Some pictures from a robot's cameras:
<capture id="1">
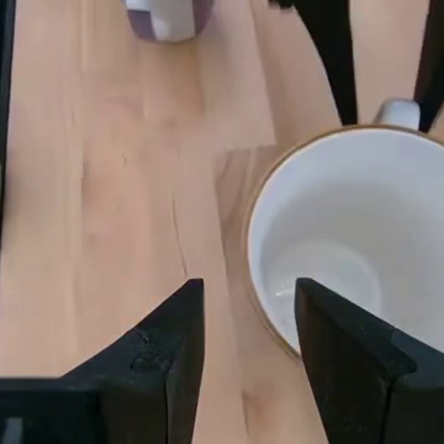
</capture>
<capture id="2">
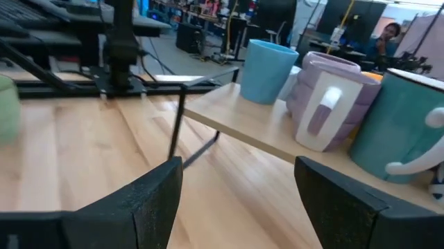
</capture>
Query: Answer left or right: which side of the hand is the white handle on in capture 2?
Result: right
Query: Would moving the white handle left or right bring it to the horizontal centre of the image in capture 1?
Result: left
